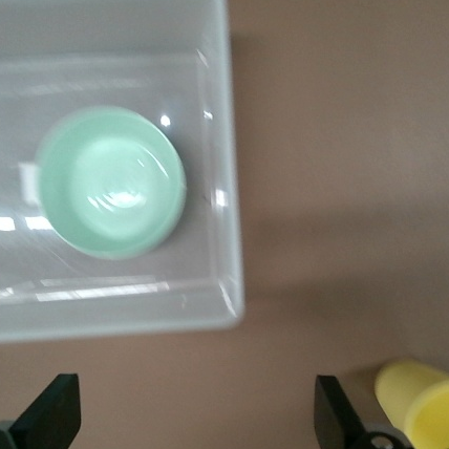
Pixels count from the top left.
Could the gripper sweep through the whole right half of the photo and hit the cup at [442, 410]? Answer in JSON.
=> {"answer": "yes"}
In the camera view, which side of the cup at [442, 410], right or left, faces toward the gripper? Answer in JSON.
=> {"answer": "left"}
